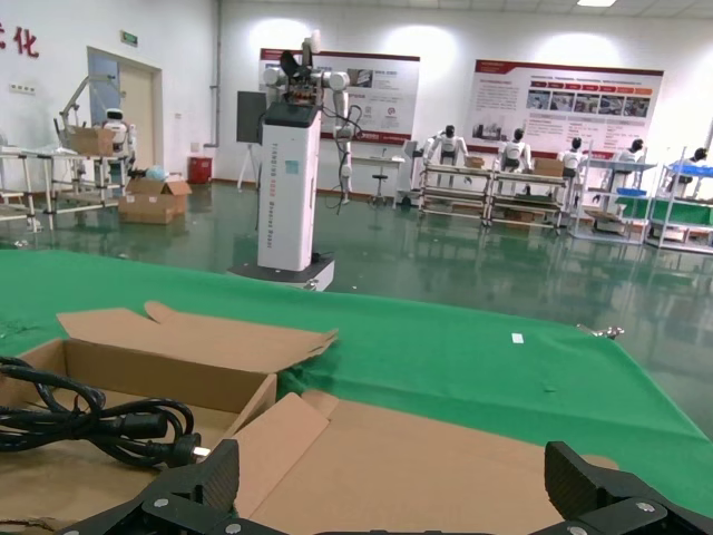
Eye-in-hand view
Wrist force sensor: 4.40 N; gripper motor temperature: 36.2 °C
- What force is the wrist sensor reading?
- 4.40 N
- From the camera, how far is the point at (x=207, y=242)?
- 4.20 meters
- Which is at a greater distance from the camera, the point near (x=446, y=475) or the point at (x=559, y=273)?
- The point at (x=559, y=273)
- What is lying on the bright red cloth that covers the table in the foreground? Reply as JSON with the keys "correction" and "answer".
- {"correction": "The cloth is green, not red.", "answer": "an open cardboard box"}
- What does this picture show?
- A robotics workshop with a glossy green floor, seen over a green-covered table holding an open cardboard box with black cables in it, while a tall white robot and several smaller ones stand in the background.
